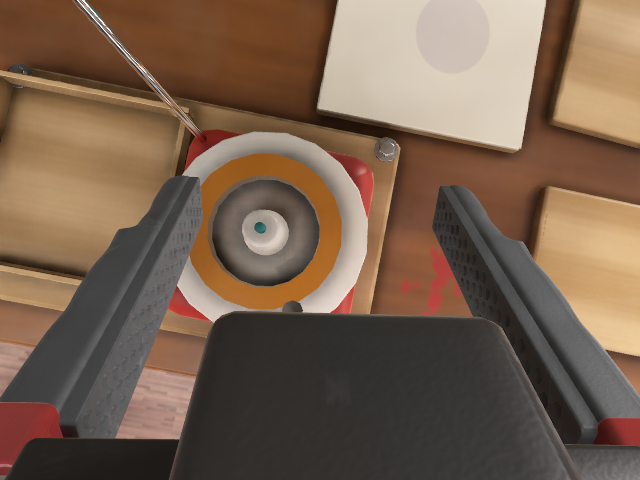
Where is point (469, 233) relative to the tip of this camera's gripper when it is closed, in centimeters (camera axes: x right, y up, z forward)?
(4.2, -1.1, -3.2)

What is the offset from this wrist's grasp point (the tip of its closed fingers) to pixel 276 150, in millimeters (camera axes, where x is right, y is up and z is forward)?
(-21, 31, 67)

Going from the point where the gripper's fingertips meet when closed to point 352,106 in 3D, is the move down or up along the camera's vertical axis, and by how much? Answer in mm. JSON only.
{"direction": "up", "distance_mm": 75}

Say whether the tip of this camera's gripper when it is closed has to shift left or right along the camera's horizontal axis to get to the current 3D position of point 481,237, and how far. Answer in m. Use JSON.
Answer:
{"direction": "right", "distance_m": 0.045}

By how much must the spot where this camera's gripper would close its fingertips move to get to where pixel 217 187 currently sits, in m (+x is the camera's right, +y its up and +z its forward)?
(-0.047, 0.011, 0.053)

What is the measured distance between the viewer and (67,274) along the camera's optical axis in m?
0.30

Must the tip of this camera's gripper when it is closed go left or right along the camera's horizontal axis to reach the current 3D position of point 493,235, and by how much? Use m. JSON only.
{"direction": "right", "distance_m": 0.048}

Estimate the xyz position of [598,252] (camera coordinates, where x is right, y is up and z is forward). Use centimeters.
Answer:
(18.5, -0.8, 32.2)

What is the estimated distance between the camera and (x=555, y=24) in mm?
340

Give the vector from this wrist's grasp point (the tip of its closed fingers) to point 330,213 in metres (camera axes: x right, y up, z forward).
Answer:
(0.005, -0.001, 0.055)

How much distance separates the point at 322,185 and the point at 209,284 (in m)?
0.07

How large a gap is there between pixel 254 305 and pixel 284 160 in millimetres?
68

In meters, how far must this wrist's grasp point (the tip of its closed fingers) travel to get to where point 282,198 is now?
0.07

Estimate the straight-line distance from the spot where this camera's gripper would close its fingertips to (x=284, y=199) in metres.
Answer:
0.07

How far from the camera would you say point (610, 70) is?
328 mm

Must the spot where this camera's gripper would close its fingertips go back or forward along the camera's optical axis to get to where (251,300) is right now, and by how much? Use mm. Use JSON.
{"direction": "forward", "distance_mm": 52}

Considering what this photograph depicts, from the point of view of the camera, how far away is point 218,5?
0.33m

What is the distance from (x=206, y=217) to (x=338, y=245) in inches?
2.43

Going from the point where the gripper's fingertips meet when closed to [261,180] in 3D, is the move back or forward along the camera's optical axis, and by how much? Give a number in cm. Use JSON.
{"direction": "forward", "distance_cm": 6.6}

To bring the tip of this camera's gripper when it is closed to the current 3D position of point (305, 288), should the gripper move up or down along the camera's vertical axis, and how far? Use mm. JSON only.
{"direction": "down", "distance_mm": 35}
